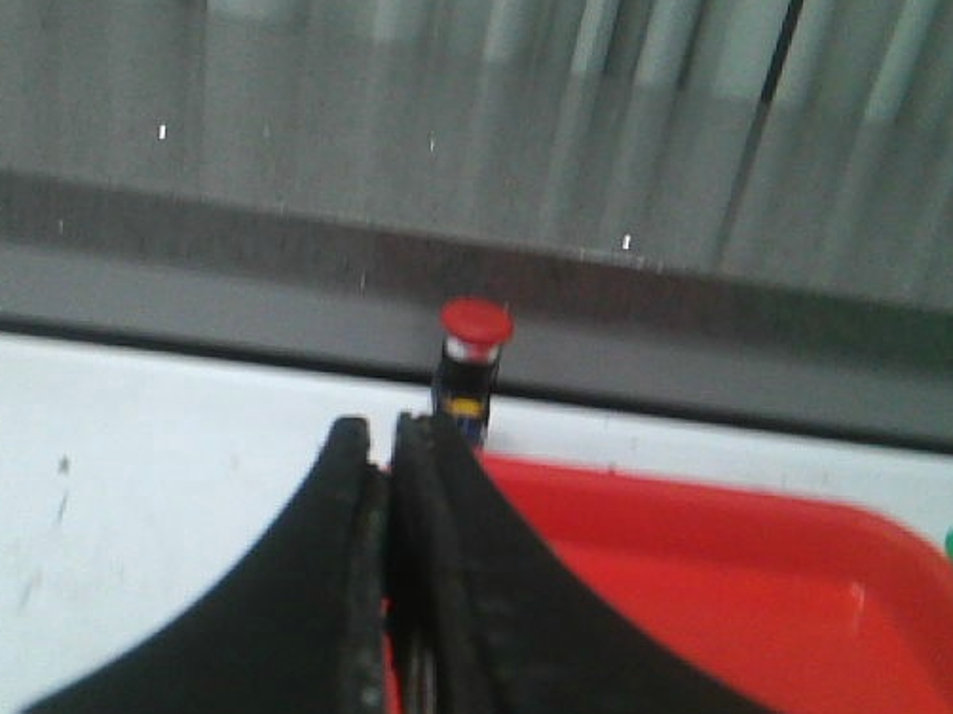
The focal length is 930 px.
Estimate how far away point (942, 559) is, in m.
0.418
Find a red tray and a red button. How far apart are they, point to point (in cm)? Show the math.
Red tray: pixel (817, 606), depth ~ 42.3 cm
Red button: pixel (475, 321), depth ~ 47.0 cm
Gap in the image plane ~ 19.5 cm
Depth gap = 47.0 - 42.3 = 4.7 cm
Total distance = sqrt(gap in the image plane**2 + depth gap**2) = sqrt(19.5**2 + 4.7**2) = 20.1 cm
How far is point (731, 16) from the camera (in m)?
1.128
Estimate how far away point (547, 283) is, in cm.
53.3
